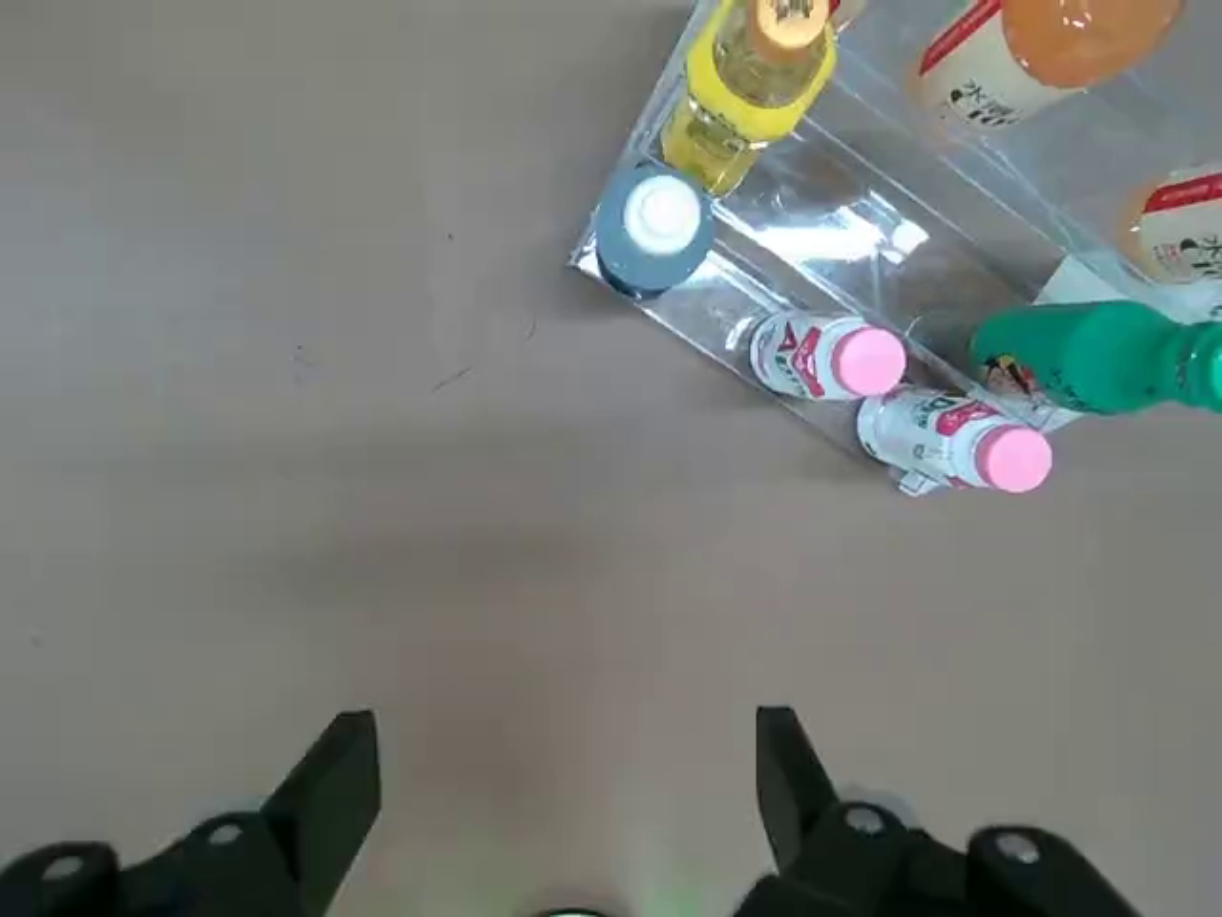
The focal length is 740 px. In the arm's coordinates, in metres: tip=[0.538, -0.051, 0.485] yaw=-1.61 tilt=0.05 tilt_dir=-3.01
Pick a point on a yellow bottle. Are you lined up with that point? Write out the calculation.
Yellow bottle: pixel (760, 58)
Going straight down, the gripper lands at: (600, 434)
Error right in the picture ≈ 0.071 m
Error up in the picture ≈ 0.195 m
Picture right, in the arm's axes = (cos(yaw), sin(yaw)) = (cos(-1.61), sin(-1.61)) = (-0.039, -0.999)
Picture up, in the arm's axes = (-sin(yaw), cos(yaw)) = (0.999, -0.039)
Move = error right · picture right + error up · picture up = 0.071 · (-0.039, -0.999) + 0.195 · (0.999, -0.039) = (0.192, -0.079) m
Target = tip + move = (0.538, -0.051) + (0.192, -0.079) = (0.730, -0.130) m
Distance to move = √(0.192² + (-0.079)²) = 0.208 m
Lined up (within 0.02 m)? 0.208 ≥ 0.02, so no
